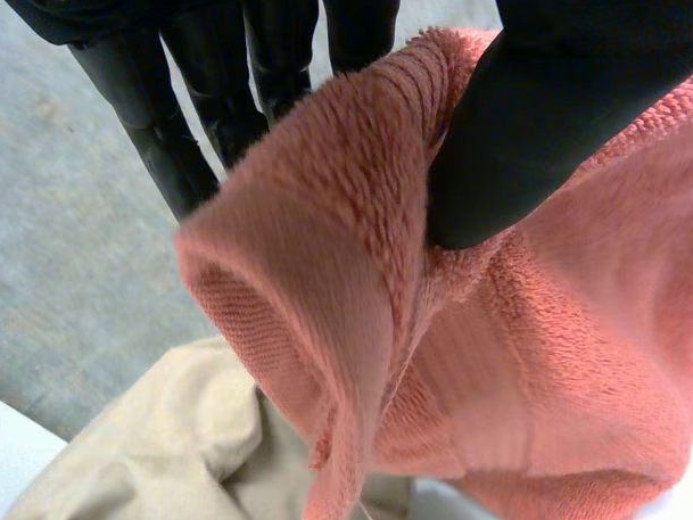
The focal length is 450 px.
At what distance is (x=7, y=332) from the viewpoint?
1.953 ft

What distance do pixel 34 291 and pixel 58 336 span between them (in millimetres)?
71

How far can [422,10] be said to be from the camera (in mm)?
753

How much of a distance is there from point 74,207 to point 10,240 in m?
0.086

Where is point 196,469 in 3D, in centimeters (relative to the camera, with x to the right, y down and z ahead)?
(-7.9, 11.0, 23.2)

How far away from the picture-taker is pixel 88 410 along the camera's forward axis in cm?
66.3

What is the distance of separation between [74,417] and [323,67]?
653mm

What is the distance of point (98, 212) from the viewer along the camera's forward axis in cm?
61.1

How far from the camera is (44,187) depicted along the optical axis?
0.579m

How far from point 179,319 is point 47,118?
32.3 centimetres

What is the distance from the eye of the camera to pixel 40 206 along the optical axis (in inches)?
22.87

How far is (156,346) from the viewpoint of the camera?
68.5 centimetres

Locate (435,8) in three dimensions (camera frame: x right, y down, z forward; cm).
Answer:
(15.1, -42.9, 76.3)

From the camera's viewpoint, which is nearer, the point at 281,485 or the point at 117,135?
the point at 281,485

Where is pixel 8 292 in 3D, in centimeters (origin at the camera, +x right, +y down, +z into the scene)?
(-44.8, 4.4, 58.6)

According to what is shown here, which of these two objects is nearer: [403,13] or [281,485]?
[281,485]

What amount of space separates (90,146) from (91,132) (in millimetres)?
18

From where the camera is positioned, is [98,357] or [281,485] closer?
[281,485]

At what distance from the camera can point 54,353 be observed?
2.053 ft

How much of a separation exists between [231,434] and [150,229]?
48.1 centimetres

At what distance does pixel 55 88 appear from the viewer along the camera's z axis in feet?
1.843
